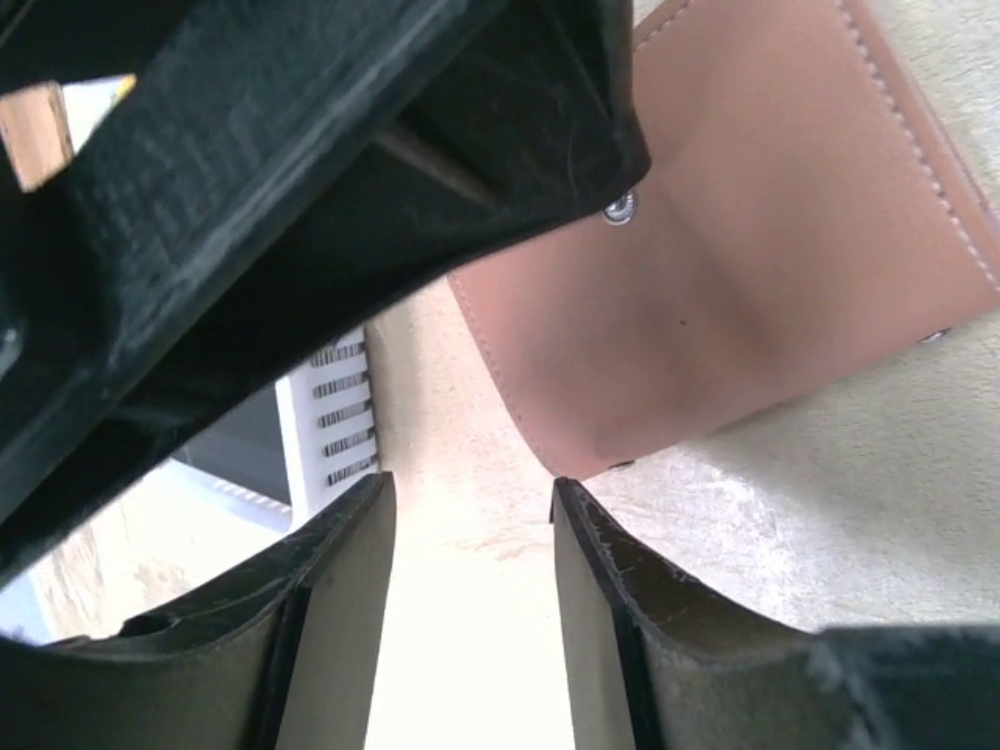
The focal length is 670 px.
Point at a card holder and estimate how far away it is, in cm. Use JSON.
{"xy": [797, 249], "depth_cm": 12.1}
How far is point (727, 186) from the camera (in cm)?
12.6
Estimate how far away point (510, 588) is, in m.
0.208
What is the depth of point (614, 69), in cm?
7.9
